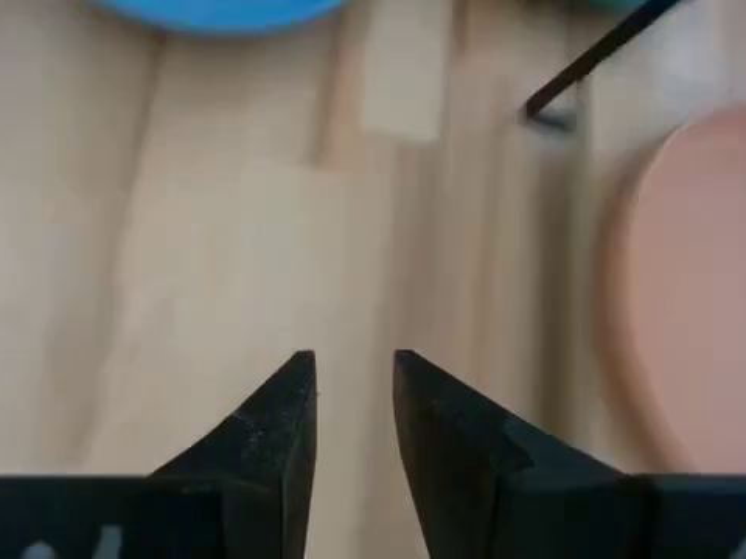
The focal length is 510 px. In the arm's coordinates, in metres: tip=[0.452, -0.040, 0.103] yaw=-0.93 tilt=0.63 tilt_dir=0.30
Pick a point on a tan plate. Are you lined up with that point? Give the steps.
Tan plate: pixel (707, 270)
Where the gripper would land, going straight down: (279, 382)
Error right in the image ≈ 0.164 m
Error up in the image ≈ 0.043 m
Image right, in the arm's axes = (cos(yaw), sin(yaw)) = (cos(-0.93), sin(-0.93)) = (0.598, -0.802)
Image up, in the arm's axes = (-sin(yaw), cos(yaw)) = (0.802, 0.598)
Move = error right × image right + error up × image up = 0.164 × (0.598, -0.802) + 0.043 × (0.802, 0.598) = (0.133, -0.106) m
New position = tip + move = (0.452, -0.040) + (0.133, -0.106) = (0.585, -0.146) m
Distance to move = √(0.133² + (-0.106)²) = 0.170 m
Lined up (within 0.02 m)? 0.170 ≥ 0.02, so no
